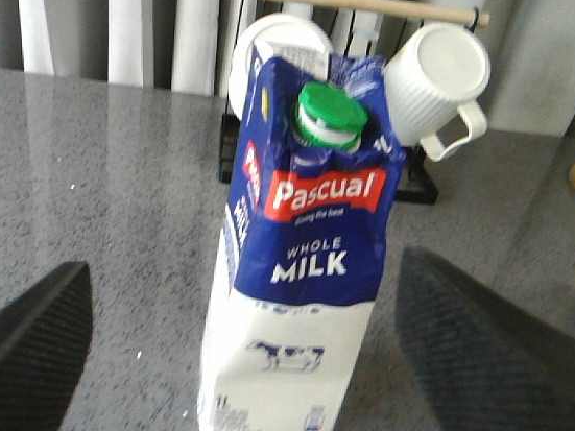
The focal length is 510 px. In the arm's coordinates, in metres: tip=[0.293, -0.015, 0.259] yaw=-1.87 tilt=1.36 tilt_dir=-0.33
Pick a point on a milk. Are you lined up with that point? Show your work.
Milk: at (304, 244)
Going straight down, the gripper lands: below the image
Offset right in the image ~ 0.031 m
Offset up in the image ~ 0.085 m
Image right, in the arm's axes = (cos(yaw), sin(yaw)) = (cos(-1.87), sin(-1.87)) = (-0.295, -0.956)
Image up, in the arm's axes = (-sin(yaw), cos(yaw)) = (0.956, -0.295)
Move = offset right * image right + offset up * image up = 0.031 * (-0.295, -0.956) + 0.085 * (0.956, -0.295) = (0.072, -0.055) m
New position = tip + move = (0.293, -0.015) + (0.072, -0.055) = (0.365, -0.070) m
Length of the move = sqrt(0.072**2 + (-0.055)**2) = 0.091 m
Lined up (within 0.02 m)? 0.091 >= 0.02, so no
